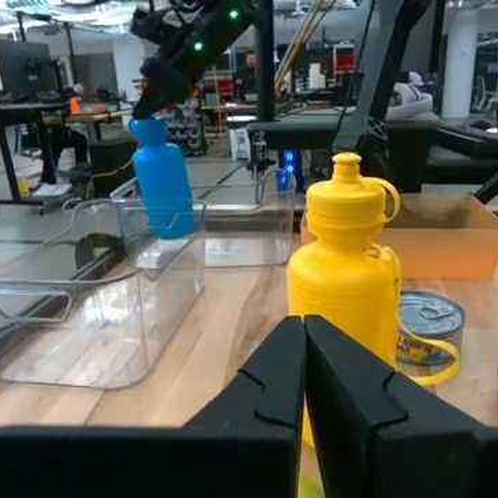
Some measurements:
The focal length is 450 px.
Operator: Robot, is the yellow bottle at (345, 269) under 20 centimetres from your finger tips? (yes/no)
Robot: yes
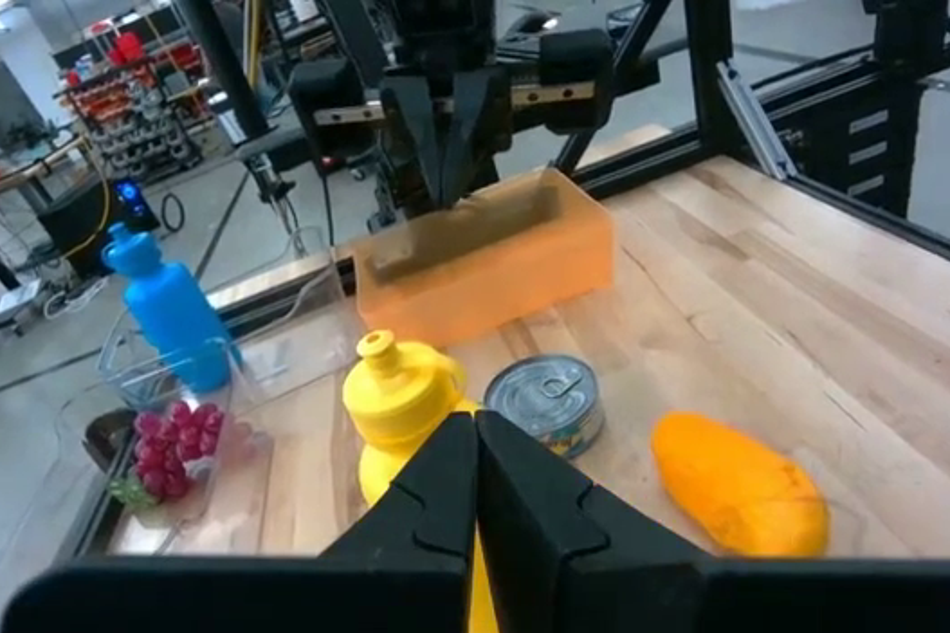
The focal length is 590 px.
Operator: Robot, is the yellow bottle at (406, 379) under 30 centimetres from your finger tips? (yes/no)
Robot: yes
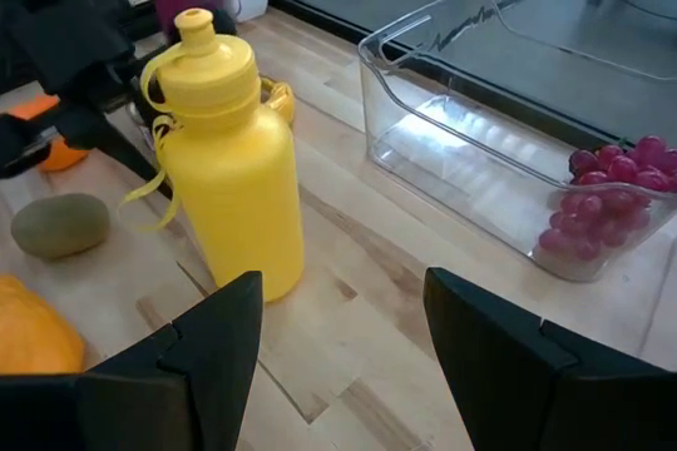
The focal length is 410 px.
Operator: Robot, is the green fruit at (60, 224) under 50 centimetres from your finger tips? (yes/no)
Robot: yes
